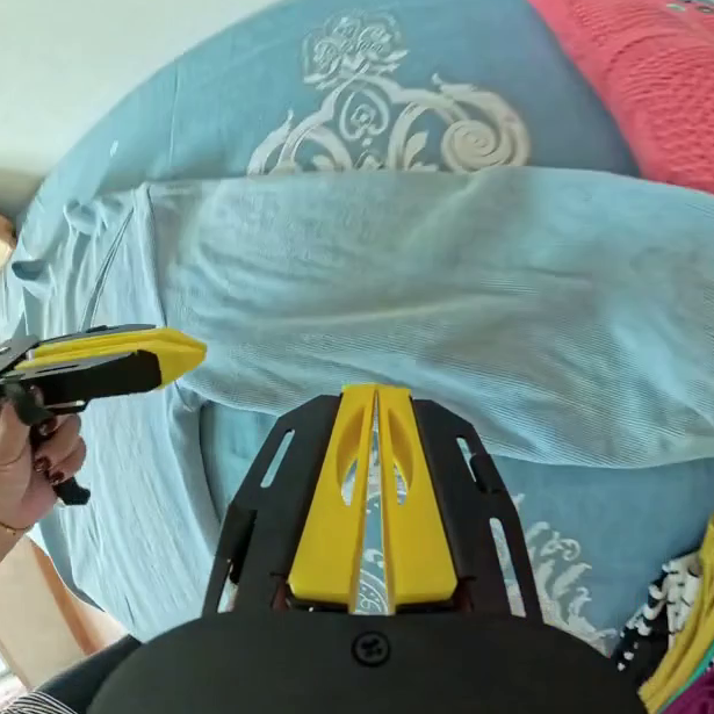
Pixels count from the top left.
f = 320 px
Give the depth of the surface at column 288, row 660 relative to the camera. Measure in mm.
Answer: It's about 37 mm away.
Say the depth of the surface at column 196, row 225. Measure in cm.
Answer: Maybe 32.3 cm.
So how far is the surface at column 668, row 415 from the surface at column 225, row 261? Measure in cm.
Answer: About 40.0 cm.
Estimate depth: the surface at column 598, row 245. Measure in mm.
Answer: Its depth is about 187 mm.
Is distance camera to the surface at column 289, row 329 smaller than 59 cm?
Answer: yes
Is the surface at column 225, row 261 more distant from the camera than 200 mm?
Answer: yes
